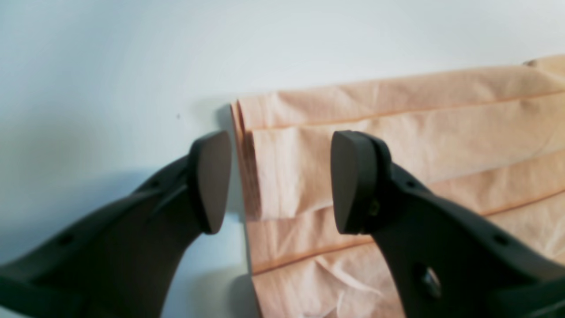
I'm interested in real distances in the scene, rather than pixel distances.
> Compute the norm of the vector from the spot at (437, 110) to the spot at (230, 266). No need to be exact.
around 7 in
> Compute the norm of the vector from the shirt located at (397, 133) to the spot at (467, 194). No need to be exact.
around 3 in
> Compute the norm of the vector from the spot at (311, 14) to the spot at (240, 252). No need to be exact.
around 7 in
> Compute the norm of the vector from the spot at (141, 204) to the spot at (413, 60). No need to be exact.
around 8 in
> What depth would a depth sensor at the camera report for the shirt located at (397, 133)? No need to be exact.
around 7 in
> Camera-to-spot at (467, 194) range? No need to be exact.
around 7 in
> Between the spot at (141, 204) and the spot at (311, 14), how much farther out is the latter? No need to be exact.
around 5 in
